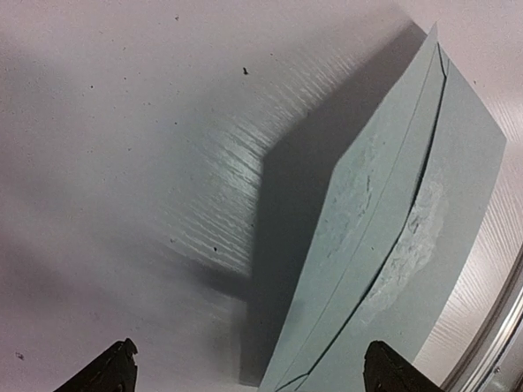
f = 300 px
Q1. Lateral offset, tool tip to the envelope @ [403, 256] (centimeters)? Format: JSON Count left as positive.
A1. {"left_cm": -8.6}

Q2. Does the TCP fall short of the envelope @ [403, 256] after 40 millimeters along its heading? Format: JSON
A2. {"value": true}

